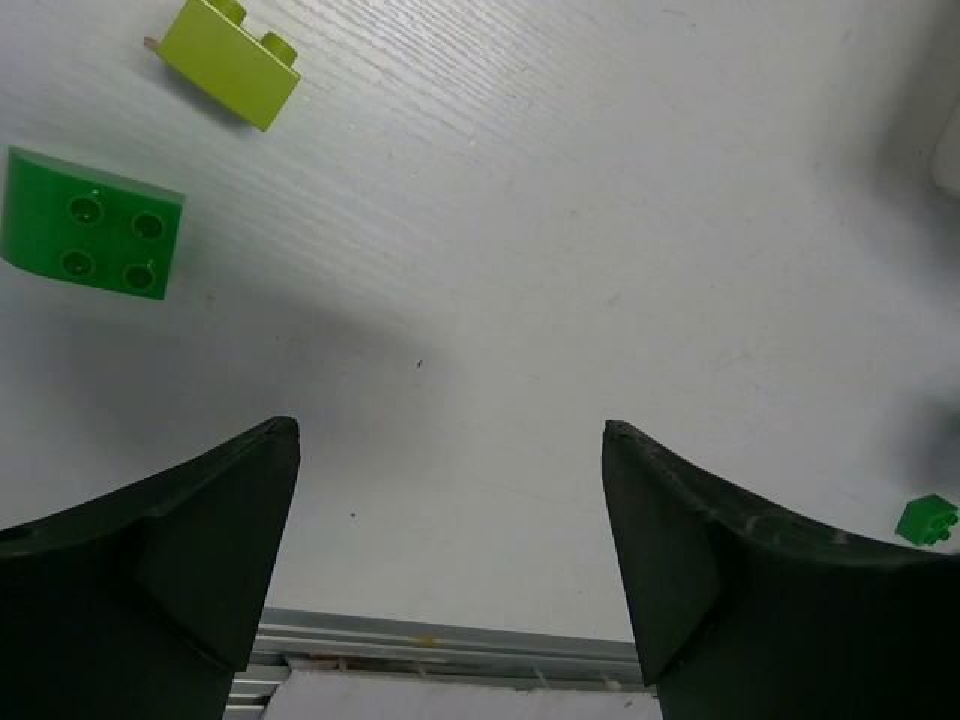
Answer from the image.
Q1. In a mirrored copy of this image, which would be further right, the dark green lego at column 84, row 225 or the yellow-green lego at column 245, row 71?
Options: the yellow-green lego | the dark green lego
A1. the dark green lego

Q2. Once the picture is given a quarter turn to the left, is the dark green lego at column 84, row 225 positioned lower or higher than the yellow-green lego at column 245, row 71?
Options: higher | lower
A2. lower

Q3. If this photo were rotated 180 degrees, which would then sit nearer the bottom edge, the dark green lego at column 84, row 225 or the yellow-green lego at column 245, row 71?
Options: the dark green lego | the yellow-green lego
A3. the yellow-green lego

Q4. If a gradient fades the image to black at its top edge, which of the yellow-green lego at column 245, row 71 or the dark green lego at column 84, row 225 would be dimmed more?
Options: the yellow-green lego | the dark green lego
A4. the yellow-green lego

